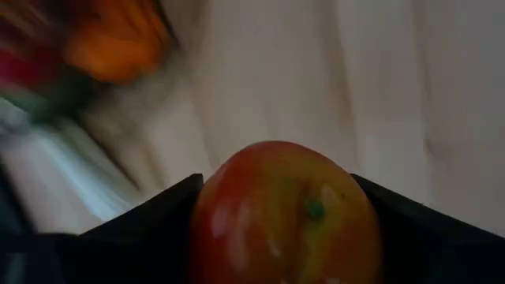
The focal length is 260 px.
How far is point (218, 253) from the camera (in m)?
0.070
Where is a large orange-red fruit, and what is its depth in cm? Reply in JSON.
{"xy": [285, 225], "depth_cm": 7.0}
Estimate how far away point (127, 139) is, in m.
0.279
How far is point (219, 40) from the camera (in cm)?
21.2
